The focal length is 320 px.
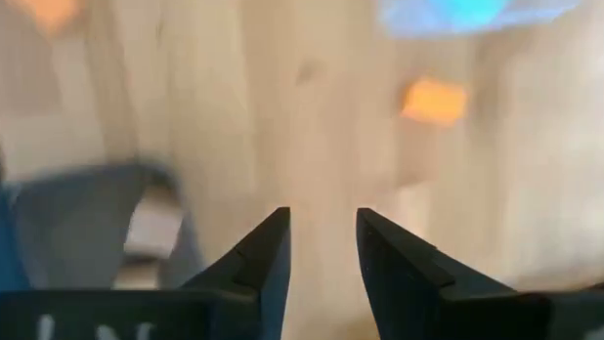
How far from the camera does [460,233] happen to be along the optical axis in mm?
365

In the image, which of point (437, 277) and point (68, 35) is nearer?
point (437, 277)

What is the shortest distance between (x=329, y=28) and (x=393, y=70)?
2.99 inches

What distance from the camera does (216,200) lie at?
0.282m

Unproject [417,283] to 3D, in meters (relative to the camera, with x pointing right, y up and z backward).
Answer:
(0.024, -0.024, -0.067)

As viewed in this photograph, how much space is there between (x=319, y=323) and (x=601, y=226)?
409 mm

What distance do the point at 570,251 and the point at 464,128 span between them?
24.7 centimetres

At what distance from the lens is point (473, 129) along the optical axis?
0.348m

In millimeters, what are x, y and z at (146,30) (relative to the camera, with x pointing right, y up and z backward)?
(-125, 111, -247)

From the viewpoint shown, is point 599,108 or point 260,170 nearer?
point 260,170

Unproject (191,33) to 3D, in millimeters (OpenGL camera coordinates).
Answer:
(-92, 113, -256)

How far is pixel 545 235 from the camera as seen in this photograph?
1.327ft

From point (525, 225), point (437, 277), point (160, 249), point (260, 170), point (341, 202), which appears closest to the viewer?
point (437, 277)

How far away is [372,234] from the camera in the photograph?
91 millimetres

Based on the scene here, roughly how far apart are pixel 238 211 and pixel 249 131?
7.4 centimetres

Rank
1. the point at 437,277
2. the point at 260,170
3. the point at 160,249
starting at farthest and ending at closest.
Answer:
the point at 260,170 > the point at 160,249 > the point at 437,277

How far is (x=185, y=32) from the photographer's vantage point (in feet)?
0.836

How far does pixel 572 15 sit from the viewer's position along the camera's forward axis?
363 mm

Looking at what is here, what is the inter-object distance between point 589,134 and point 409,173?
26.2cm

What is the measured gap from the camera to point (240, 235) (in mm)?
293

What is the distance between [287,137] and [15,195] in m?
0.222

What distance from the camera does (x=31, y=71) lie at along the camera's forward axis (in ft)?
0.755

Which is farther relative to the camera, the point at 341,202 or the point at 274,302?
the point at 341,202
